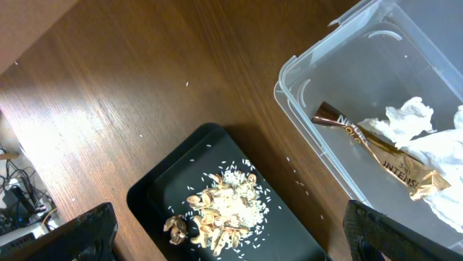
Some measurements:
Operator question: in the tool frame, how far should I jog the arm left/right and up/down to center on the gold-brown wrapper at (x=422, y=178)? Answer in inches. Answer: Right 8.8 in; down 3.9 in.
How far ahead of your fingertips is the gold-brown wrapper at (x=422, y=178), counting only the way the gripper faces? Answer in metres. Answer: 0.150 m.
